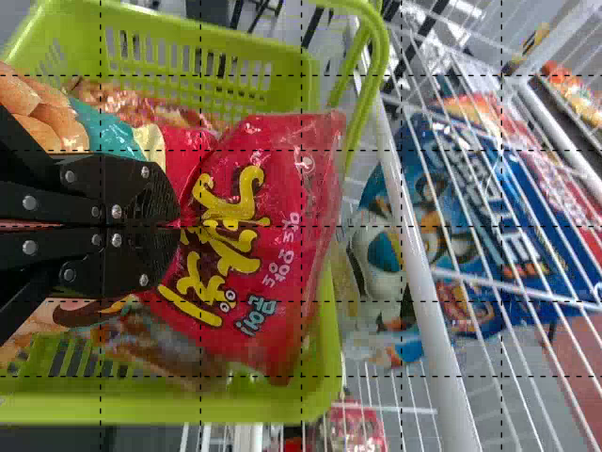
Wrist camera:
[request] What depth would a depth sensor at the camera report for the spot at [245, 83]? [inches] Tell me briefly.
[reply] Roughly 16.7 in from the viewpoint.
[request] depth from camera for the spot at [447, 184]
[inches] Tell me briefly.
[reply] Around 15.6 in.
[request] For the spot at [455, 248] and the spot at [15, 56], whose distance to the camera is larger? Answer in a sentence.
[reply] The spot at [455, 248] is further.
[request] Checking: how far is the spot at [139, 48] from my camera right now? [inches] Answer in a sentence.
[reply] It's about 15.1 in away.
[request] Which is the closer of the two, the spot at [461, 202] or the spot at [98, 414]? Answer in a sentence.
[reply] It looks like the spot at [98, 414] is nearer.
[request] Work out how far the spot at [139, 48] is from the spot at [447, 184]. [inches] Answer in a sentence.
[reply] I get 13.9 in.
